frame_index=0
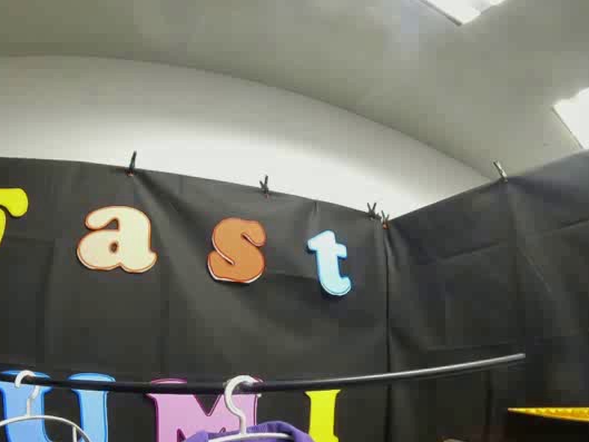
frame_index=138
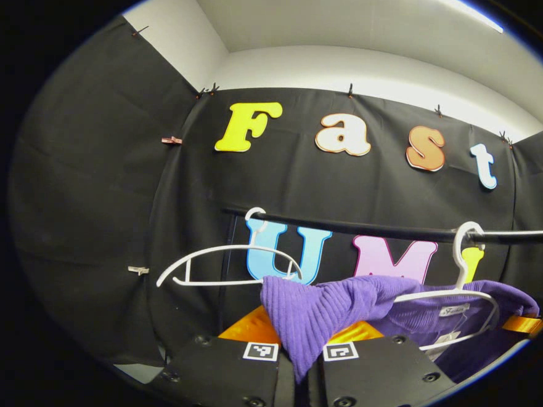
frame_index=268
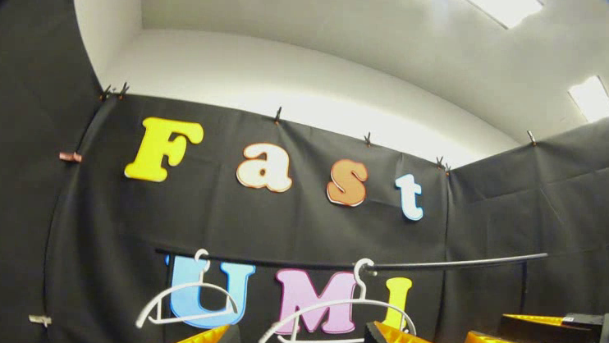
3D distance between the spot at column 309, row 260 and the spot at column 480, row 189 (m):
0.84
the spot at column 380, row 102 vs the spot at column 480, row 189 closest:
spot at column 480, row 189
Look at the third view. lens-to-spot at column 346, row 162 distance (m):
1.22
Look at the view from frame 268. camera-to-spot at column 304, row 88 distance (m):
1.70
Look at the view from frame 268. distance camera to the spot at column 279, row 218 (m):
1.00
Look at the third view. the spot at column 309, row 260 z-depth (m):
0.96
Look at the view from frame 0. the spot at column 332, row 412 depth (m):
0.97
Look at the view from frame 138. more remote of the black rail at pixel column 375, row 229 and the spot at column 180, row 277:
spot at column 180, row 277
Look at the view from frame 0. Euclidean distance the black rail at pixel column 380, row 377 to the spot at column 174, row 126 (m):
1.55
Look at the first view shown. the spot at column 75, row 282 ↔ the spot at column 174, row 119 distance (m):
1.10
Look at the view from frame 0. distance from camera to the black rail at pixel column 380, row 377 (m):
0.41
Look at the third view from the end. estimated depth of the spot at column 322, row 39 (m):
1.83
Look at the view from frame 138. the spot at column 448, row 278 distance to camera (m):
0.47
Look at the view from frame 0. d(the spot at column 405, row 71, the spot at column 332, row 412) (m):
2.08
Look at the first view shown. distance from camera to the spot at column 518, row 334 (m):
0.85
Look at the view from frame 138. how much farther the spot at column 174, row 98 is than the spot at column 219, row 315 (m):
0.36
